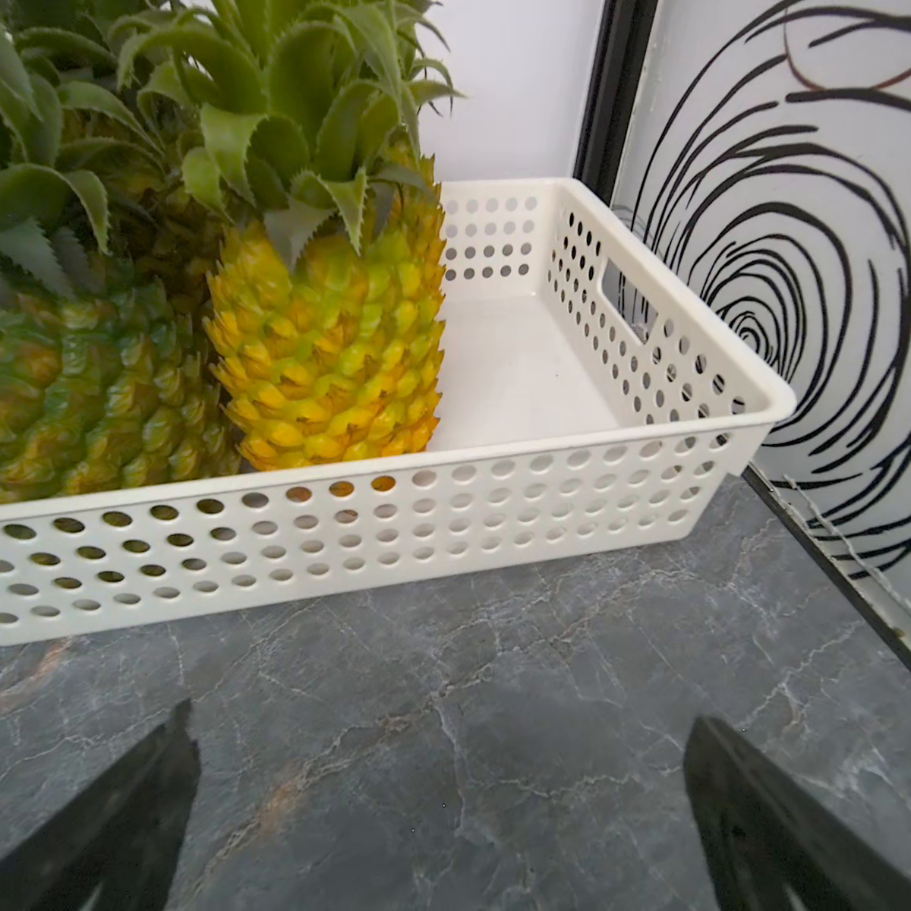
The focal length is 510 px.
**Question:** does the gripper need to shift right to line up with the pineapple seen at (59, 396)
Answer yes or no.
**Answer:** No

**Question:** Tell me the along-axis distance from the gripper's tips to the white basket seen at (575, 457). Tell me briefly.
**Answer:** 4.3 inches along the approach axis.

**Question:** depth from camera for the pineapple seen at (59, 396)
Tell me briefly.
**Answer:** Its depth is about 6.2 inches.

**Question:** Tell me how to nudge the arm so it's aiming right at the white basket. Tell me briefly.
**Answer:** The offset is 1.9 inches right and 0.0 inches up.

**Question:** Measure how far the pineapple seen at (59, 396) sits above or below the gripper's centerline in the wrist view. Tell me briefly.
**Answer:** A correction of 1.3 inches up.

